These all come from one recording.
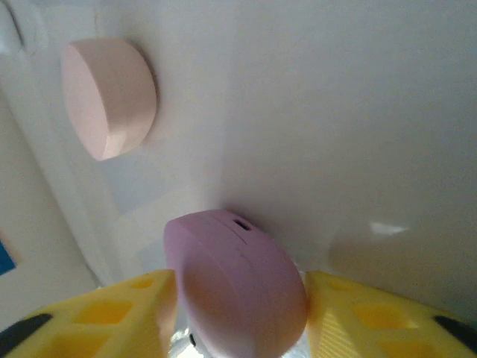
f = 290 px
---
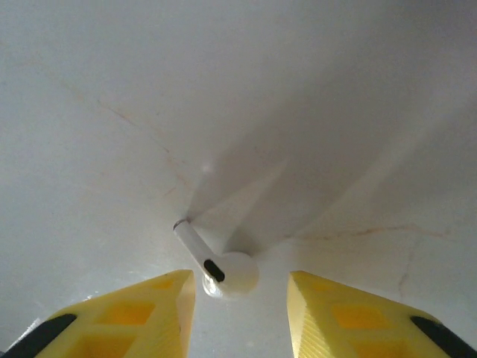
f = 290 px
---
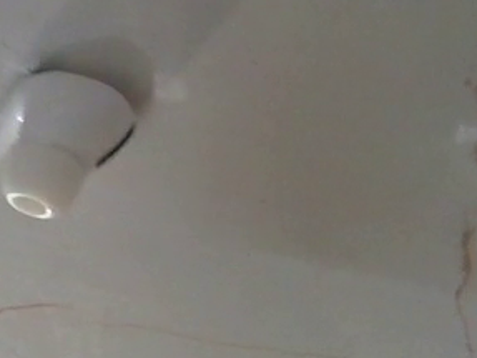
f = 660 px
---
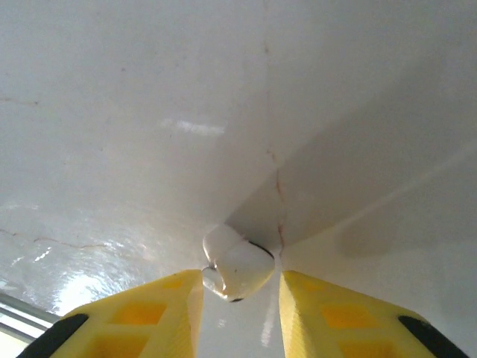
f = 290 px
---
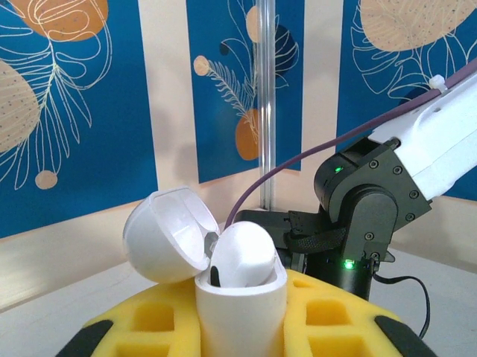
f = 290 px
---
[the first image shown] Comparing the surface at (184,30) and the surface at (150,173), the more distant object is the surface at (150,173).
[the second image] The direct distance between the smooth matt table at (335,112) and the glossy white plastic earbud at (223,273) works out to 5.6 cm.
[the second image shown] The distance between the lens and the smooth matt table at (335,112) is 6.7 cm.
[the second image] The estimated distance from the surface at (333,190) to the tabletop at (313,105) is 2.4 cm.
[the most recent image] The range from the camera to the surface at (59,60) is 52.8 cm.
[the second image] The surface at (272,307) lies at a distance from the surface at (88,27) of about 10.9 cm.
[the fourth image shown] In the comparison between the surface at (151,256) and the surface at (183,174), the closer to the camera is the surface at (183,174).
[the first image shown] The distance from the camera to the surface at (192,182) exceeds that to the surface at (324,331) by 5.3 cm.
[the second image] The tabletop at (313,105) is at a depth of 6.8 cm.
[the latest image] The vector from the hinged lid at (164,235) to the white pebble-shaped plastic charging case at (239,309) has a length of 2.2 cm.
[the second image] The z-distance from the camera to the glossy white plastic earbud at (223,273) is 8.9 cm.
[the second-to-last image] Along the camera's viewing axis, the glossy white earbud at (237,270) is 8.8 cm out.
